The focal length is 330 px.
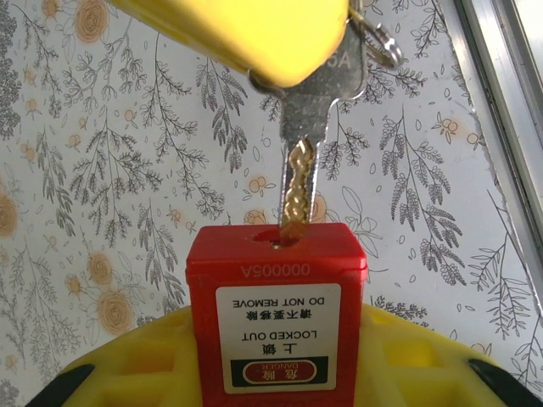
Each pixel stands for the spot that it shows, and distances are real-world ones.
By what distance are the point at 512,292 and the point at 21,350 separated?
0.437m

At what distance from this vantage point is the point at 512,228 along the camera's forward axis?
0.184 m

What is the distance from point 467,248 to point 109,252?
0.912ft

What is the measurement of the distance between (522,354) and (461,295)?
43 mm

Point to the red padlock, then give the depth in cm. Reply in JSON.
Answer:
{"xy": [277, 314], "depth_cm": 7.0}

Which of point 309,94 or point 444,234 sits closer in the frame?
point 309,94

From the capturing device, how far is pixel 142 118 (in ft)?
0.895

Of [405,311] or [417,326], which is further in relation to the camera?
[405,311]

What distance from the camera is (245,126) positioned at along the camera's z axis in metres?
0.240

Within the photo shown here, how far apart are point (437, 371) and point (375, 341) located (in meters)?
0.014

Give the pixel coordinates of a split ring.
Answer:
(383, 41)

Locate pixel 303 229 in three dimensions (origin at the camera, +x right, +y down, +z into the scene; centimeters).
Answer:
(0.7, 0.6, 7.5)

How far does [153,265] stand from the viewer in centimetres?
27.4

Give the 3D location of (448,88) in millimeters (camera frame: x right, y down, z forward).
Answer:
(102, -68, 192)

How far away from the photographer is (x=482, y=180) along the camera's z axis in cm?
18.8

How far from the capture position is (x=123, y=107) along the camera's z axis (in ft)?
0.917

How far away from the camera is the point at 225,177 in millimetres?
247

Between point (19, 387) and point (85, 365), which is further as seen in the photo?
point (19, 387)

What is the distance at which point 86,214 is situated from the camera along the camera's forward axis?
29.9 cm

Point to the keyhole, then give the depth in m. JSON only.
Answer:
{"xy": [284, 242], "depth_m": 0.074}
